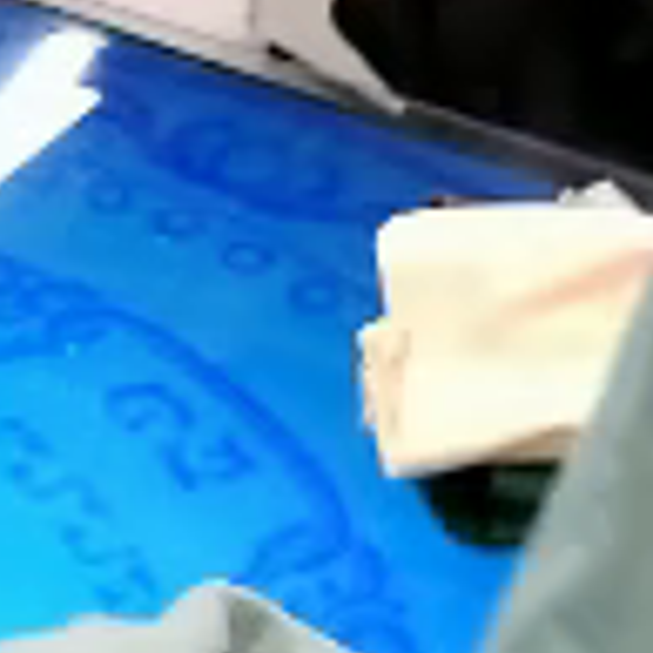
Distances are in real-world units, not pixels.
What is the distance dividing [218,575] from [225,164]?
42.6 centimetres

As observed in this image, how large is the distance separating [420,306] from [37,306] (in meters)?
0.27

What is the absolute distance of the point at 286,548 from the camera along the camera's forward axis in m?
0.93

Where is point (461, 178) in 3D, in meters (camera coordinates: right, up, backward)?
(0.101, 0.111, -1.254)

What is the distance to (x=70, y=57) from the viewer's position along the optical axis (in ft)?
4.43

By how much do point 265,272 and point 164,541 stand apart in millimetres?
272

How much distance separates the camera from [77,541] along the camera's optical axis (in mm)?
922

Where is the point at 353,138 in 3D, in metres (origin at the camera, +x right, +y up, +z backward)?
(0.020, 0.146, -1.286)

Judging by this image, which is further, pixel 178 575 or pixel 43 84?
pixel 43 84

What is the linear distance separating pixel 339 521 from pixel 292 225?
0.30m

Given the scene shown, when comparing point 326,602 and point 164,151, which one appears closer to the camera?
point 326,602

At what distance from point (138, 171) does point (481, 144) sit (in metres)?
0.27

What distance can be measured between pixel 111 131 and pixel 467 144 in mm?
278

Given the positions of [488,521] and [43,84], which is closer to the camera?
[488,521]

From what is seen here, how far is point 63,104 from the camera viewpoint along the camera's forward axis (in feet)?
4.24

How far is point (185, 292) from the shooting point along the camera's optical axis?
1115mm

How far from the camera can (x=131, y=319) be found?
1.09 meters

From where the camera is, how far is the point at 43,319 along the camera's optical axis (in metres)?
1.08

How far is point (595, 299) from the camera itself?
3.196 feet

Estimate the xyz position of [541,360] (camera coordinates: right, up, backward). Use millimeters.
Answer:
(124, -20, -954)

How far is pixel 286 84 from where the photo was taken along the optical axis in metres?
1.34
